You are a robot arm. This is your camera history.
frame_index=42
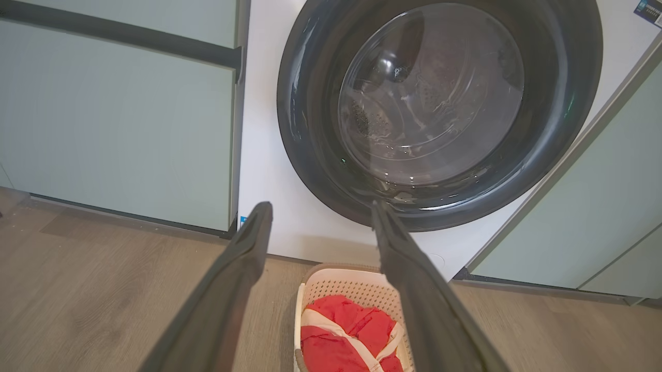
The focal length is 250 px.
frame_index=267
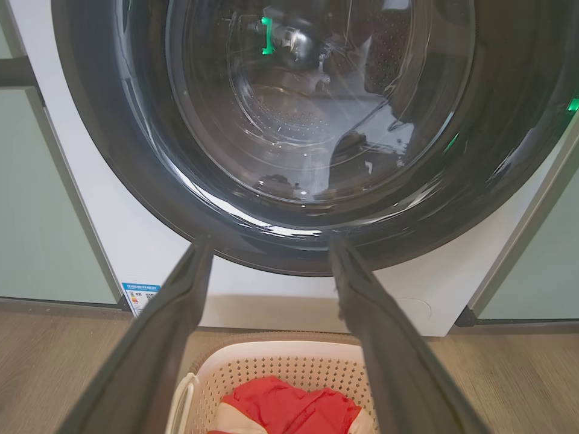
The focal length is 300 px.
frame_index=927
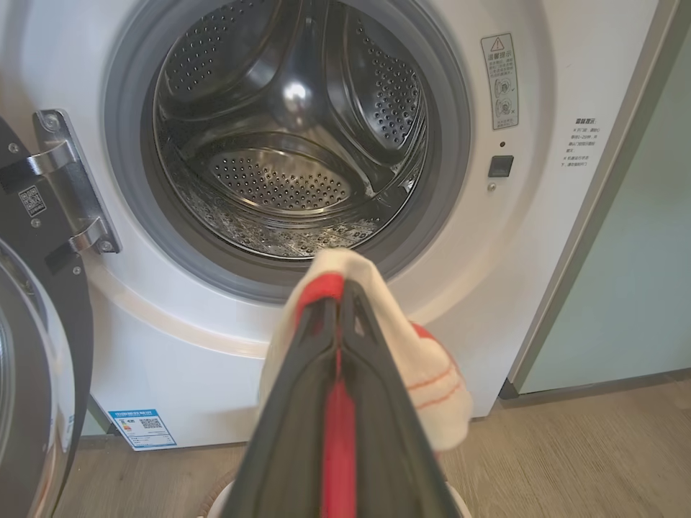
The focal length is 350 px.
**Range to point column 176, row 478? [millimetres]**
578

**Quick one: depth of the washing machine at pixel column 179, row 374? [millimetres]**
472

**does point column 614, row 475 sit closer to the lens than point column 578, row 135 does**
No

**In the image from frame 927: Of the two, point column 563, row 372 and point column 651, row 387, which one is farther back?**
point column 651, row 387

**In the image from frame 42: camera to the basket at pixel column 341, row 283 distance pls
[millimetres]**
576

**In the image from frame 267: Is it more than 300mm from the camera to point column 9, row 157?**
Yes

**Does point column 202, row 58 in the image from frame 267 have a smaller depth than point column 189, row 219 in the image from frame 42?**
Yes

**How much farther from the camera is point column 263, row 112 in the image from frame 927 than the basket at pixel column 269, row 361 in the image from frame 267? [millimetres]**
152

